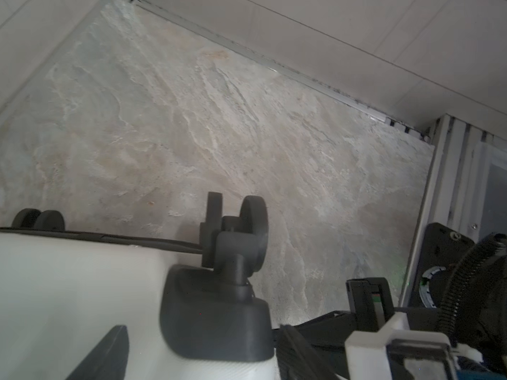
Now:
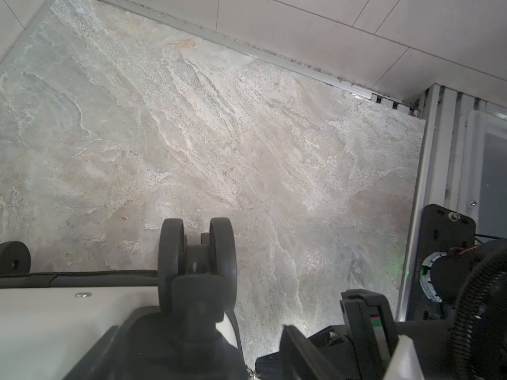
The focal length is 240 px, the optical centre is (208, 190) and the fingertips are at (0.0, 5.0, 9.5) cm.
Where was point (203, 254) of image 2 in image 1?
[238, 222]
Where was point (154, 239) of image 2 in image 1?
[177, 224]
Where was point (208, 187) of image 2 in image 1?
[229, 184]
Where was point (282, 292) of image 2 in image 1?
[290, 287]
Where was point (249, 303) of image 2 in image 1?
[258, 292]
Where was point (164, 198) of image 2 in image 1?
[189, 190]
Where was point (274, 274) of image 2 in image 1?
[283, 269]
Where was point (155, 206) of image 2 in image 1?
[180, 196]
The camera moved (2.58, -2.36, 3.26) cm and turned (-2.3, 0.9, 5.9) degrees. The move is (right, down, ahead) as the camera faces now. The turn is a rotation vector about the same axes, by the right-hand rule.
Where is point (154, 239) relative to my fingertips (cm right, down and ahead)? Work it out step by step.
Same point in image 1: (177, 224)
Lens distortion: small
Corrected for the turn = (177, 224) rotated by (2.3, -0.9, -5.9) degrees = (176, 217)
Disparity in x = 176 − 154 = 22 px
Pixels from centre = 176 − 208 = -32 px
Depth = (focal length × move right − pixels from centre × move ahead) ÷ disparity = (240 × 2.58 − (-32) × 3.26) ÷ 22 = (619.2 − (-104.32)) ÷ 22 = 723.52 ÷ 22 = 32.9 cm
Right of the camera ≈ -7.3 cm
Down from the camera ≈ 6.3 cm
Offset = (right, down, depth) − fingertips = (-7.3, 6.3, 32.9) − (0.0, 5.0, 9.5) = (-7.3, 1.3, 23.4) cm
Would closing now pinch that exact spot? no
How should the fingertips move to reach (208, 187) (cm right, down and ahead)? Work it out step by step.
Same point in image 1: (229, 184)
Lens distortion: small
Corrected for the turn = (229, 184) rotated by (2.3, -0.9, -5.9) degrees = (224, 172)
Disparity in x = 224 − 208 = 16 px
Pixels from centre = 224 − 208 = 16 px
Depth = (focal length × move right − pixels from centre × move ahead) ÷ disparity = (240 × 2.58 − 16 × 3.26) ÷ 16 = (619.2 − 52.16) ÷ 16 = 567.04 ÷ 16 = 35.4 cm
Right of the camera = (x − centre x) × depth ÷ focal length = (208 − 208) × 35.4 ÷ 240 = 0.0 cm
Down from the camera = (y − centre y) × depth ÷ focal length = (187 − 190) × 35.4 ÷ 240 = -0.4 cm
Offset = (right, down, depth) − fingertips = (0.0, -0.4, 35.4) − (0.0, 5.0, 9.5) = (0.0, -5.4, 25.9) cm
Would closing now pinch that exact spot? no
